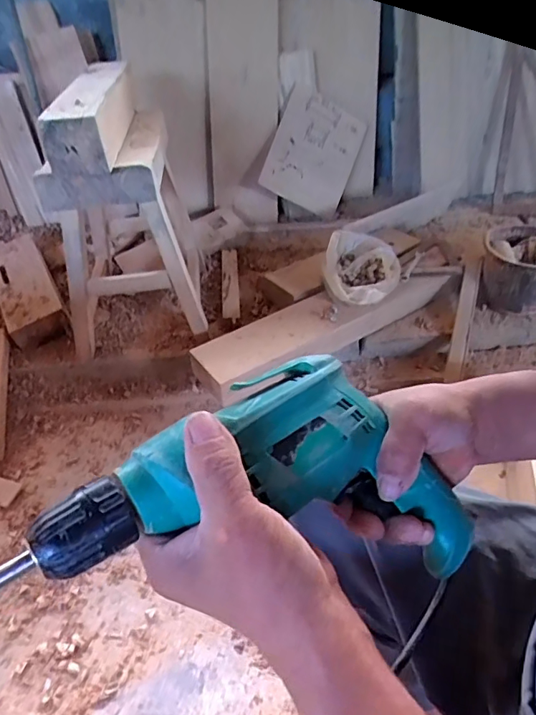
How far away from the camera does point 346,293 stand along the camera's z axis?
120.4 cm

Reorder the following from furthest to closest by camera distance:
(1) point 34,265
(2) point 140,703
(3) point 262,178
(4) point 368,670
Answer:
(3) point 262,178, (1) point 34,265, (2) point 140,703, (4) point 368,670

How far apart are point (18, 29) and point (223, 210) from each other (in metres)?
0.849

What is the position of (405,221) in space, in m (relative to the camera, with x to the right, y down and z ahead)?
(0.420, -0.418, 1.522)

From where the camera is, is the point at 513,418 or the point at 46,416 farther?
the point at 46,416

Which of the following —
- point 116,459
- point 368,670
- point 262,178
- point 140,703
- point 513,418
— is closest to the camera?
point 368,670

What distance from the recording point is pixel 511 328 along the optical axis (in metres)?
1.274

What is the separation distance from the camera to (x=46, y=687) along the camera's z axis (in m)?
0.824

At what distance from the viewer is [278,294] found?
1.326m

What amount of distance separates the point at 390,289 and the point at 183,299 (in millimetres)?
509

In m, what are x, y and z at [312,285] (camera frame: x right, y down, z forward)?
(0.117, -0.189, 1.302)

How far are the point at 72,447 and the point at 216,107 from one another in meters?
1.195

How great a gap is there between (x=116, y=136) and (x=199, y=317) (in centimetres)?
45.0

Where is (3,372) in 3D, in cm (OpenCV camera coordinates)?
(-68.1, 4.0, 128.2)

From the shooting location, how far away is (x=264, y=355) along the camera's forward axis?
1186 millimetres

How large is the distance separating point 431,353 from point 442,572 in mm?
1060

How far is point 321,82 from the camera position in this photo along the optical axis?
1470mm

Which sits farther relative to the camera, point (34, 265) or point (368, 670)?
point (34, 265)

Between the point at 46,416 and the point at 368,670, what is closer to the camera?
the point at 368,670

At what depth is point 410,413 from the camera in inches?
13.03

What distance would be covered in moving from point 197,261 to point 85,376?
18.51 inches

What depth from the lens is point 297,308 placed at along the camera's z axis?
126.7 centimetres

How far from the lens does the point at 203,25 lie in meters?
1.521
